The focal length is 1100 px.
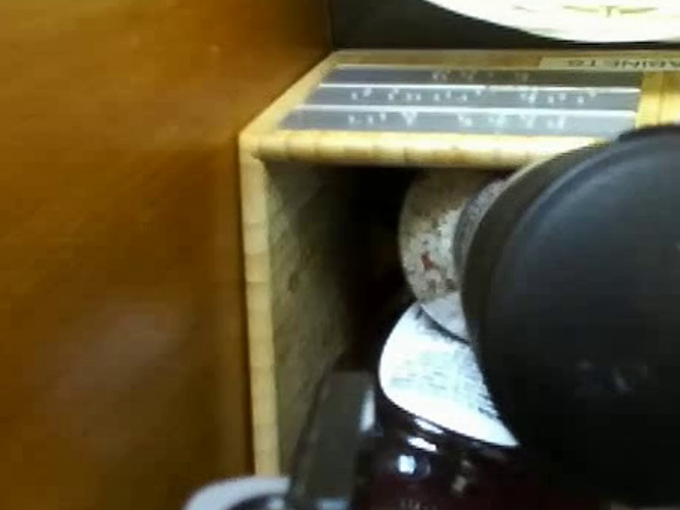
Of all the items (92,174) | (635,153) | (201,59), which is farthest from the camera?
(201,59)

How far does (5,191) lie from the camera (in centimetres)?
19.1

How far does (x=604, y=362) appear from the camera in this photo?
161mm

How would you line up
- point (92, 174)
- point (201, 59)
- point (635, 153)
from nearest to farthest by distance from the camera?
point (635, 153) → point (92, 174) → point (201, 59)

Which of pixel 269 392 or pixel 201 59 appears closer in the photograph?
pixel 201 59

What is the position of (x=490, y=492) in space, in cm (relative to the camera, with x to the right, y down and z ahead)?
(3.8, 6.1, 27.6)

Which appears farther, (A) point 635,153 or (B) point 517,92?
(B) point 517,92

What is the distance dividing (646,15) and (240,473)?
15.7 centimetres

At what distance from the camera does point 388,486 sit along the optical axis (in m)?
0.277

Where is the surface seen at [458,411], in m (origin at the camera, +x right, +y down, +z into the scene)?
(0.031, 0.041, 0.281)

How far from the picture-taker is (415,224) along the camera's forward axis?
304 millimetres

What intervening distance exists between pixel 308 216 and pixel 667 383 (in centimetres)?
16.1

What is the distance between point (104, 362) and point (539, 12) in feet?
0.452

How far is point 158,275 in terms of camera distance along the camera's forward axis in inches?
9.63

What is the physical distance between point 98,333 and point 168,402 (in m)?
0.037

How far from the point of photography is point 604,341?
160 mm

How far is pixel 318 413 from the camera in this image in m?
0.142

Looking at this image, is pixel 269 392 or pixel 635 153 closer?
pixel 635 153

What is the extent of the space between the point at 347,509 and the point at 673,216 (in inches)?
2.61

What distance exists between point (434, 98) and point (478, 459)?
95 millimetres

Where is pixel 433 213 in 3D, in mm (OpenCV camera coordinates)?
(25, -11, 297)

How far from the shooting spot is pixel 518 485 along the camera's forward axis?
0.911 feet

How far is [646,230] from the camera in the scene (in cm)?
15.7
